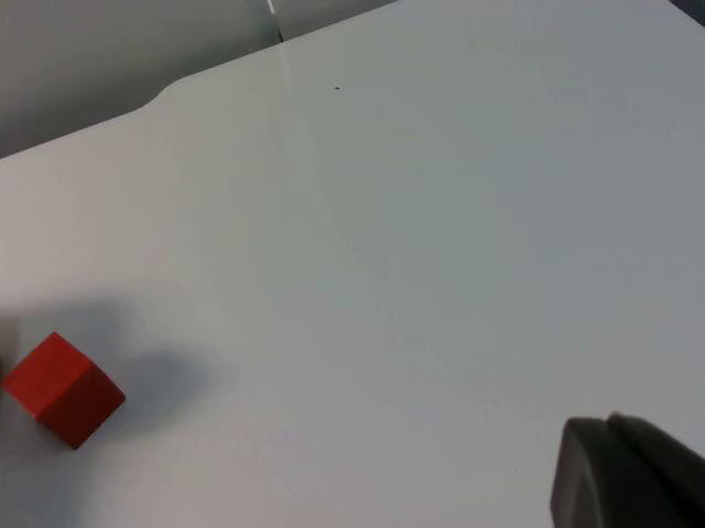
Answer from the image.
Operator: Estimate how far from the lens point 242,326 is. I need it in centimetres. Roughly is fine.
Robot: Looks like 51 cm.
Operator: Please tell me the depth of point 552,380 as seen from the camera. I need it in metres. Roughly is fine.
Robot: That's 0.43 m.
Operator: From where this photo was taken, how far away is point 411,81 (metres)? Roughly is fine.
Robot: I'd say 0.66 m.
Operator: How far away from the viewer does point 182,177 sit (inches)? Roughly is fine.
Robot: Maybe 25 in.
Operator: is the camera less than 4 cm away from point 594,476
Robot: no
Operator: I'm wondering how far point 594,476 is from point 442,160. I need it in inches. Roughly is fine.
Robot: Around 20 in, point to point.
